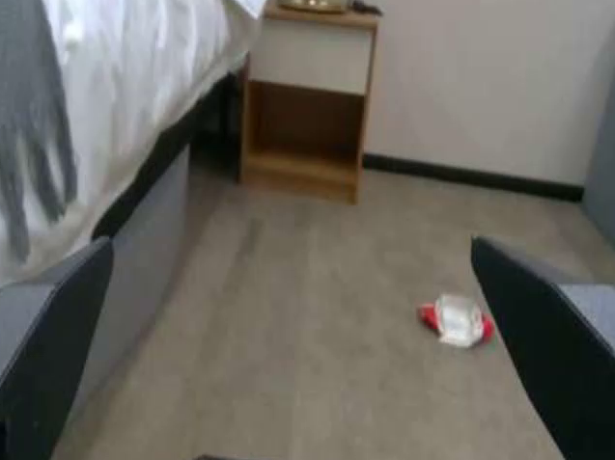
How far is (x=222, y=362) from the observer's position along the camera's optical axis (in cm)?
90.5

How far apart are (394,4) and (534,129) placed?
61.3 cm

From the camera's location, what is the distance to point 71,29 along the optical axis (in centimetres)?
51.3

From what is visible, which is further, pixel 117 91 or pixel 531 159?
pixel 531 159

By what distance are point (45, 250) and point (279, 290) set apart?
27.80 inches

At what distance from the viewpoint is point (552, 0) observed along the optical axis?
1.691 metres

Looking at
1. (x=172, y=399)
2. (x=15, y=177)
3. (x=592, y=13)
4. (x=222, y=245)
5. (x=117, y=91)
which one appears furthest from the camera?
(x=592, y=13)

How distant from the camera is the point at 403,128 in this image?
1852 mm

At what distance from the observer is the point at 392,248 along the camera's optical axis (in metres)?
1.393

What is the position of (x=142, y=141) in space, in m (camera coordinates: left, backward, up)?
(0.260, -0.718, 0.105)

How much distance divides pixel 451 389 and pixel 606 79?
1.250 metres

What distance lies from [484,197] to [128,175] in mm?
1428

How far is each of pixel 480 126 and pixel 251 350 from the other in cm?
124.4

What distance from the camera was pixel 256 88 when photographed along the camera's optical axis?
1611mm

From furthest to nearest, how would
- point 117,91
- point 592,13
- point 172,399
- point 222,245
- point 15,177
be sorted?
point 592,13
point 222,245
point 172,399
point 117,91
point 15,177

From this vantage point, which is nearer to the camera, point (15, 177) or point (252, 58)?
point (15, 177)

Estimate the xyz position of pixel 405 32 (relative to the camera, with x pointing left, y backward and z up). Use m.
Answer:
(-0.340, -1.756, 0.530)

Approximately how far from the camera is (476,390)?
3.140ft

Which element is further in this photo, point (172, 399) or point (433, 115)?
point (433, 115)

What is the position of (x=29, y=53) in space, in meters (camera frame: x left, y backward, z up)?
(0.275, -0.440, 0.132)

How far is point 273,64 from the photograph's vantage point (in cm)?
148.8

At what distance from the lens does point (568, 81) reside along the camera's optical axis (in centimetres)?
176.2

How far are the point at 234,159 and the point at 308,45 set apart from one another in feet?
1.627
